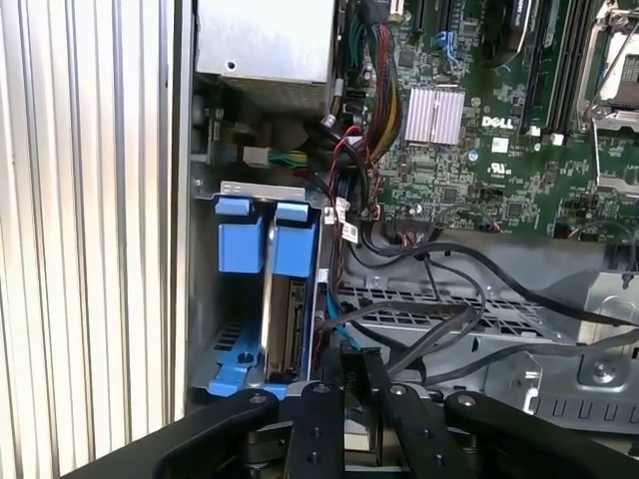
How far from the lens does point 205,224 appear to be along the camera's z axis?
22.8 centimetres

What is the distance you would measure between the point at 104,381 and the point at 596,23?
537 mm

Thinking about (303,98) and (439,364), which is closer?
(303,98)

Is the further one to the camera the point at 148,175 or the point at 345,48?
the point at 148,175

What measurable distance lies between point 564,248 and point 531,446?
12.99 inches

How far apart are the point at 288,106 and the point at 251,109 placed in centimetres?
2.7

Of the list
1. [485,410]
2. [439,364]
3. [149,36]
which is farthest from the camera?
[149,36]

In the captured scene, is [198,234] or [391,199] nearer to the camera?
[198,234]

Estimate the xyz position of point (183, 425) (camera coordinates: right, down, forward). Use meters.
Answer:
(-0.031, 0.042, 0.091)

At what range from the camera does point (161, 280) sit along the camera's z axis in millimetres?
372

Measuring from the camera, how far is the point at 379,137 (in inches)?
10.54

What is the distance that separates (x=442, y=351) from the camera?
28.0 centimetres

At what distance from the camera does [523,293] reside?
1.077 feet

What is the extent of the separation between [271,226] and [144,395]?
0.915 feet

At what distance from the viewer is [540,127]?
0.984 feet

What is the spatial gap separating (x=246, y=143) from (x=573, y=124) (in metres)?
0.267

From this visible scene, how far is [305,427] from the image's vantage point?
8.9 cm

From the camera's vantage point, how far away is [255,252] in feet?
0.689

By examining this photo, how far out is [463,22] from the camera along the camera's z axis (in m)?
0.308

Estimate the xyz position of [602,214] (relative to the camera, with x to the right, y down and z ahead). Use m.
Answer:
(0.245, -0.027, 0.338)

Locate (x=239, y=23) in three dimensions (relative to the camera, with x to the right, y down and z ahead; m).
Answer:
(-0.036, -0.101, 0.179)

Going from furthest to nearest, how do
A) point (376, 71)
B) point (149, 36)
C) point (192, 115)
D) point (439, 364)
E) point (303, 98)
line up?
point (149, 36) → point (439, 364) → point (376, 71) → point (303, 98) → point (192, 115)

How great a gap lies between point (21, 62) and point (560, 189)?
0.475 metres
